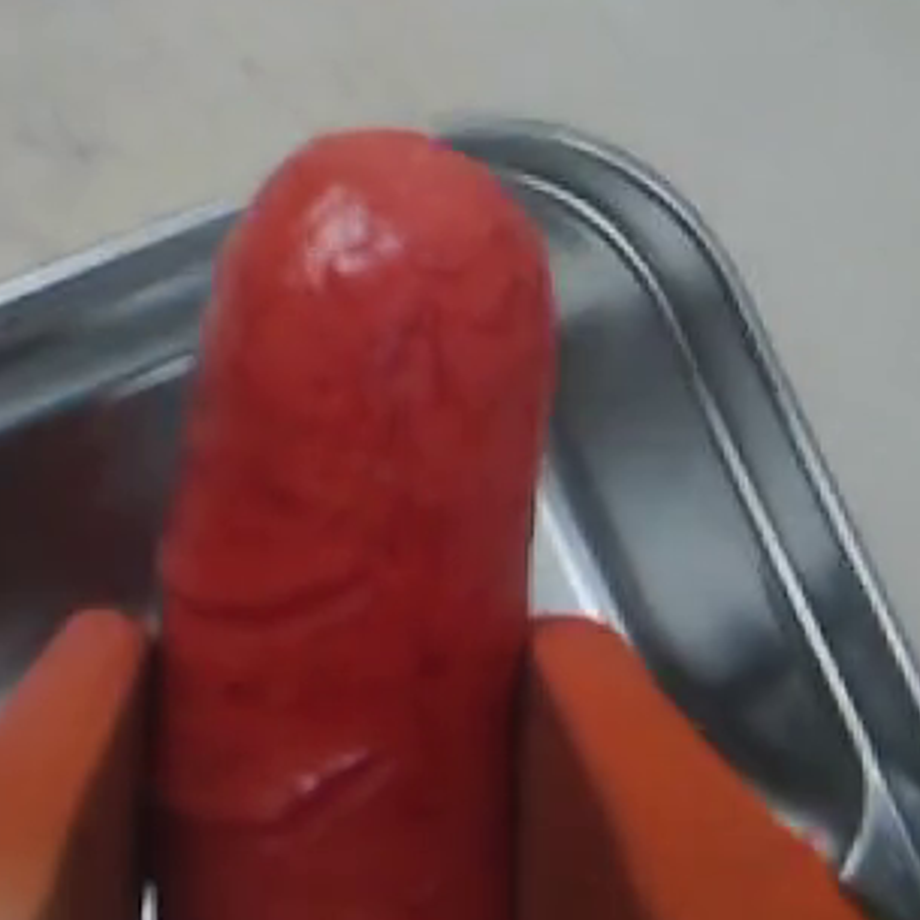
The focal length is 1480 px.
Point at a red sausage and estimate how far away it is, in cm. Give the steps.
Location: (345, 556)
Edges: (163, 615), (524, 637)
Span in pixels = sqrt((524 - 163)**2 + (637 - 615)**2) = 362 px
Physical span ~ 2.7 cm
Distance from the camera = focal length * physical span / span in pixels = 1480 * 2.7 / 362 = 11.0 cm
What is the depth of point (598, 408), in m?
0.26
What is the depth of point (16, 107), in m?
0.24
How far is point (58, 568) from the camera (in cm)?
23.1
